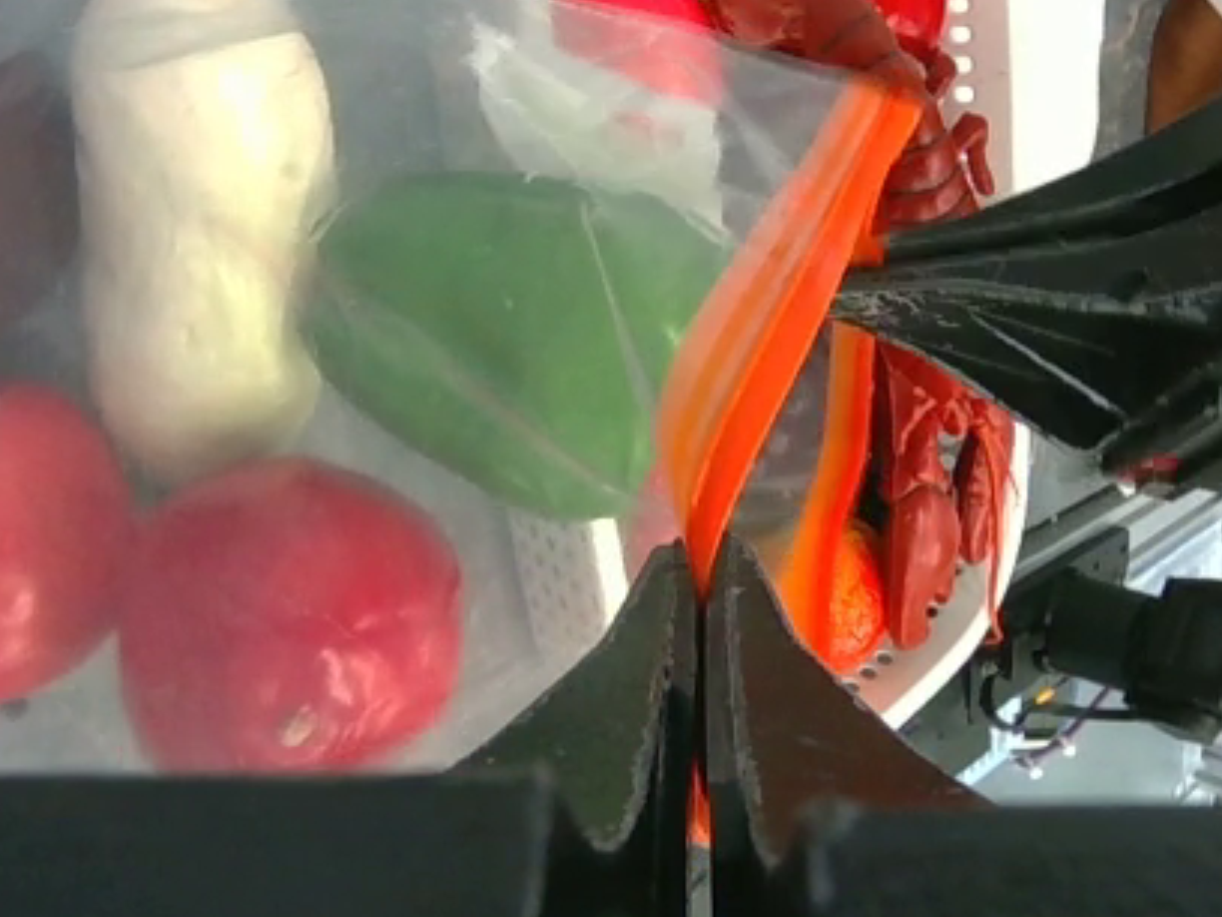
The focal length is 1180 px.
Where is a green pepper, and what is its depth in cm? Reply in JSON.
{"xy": [501, 319], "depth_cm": 25.6}
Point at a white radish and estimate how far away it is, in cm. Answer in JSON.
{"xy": [202, 109], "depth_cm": 24.4}
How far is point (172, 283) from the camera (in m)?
0.257
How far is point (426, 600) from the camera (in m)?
0.256
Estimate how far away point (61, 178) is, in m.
0.286
